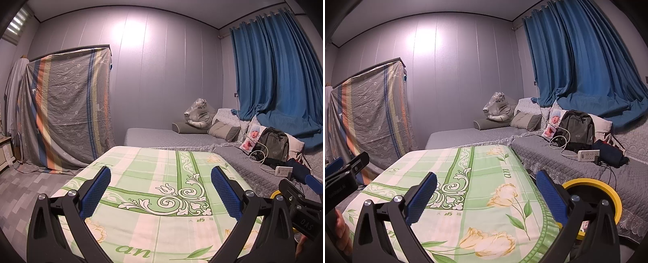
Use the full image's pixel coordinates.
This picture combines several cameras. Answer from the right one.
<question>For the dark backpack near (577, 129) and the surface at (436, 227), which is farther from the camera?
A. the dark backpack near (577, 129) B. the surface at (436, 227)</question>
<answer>A</answer>
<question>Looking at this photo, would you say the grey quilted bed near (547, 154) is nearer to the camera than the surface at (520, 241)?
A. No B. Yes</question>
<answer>A</answer>
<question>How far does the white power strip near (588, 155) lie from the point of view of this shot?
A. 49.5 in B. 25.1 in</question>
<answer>B</answer>
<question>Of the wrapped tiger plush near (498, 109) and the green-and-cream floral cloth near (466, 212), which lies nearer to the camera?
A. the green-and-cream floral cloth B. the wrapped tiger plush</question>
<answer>A</answer>
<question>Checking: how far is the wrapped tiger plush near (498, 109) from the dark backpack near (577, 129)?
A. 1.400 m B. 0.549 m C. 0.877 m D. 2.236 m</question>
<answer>A</answer>
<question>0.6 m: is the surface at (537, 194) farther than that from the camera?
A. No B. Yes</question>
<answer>A</answer>
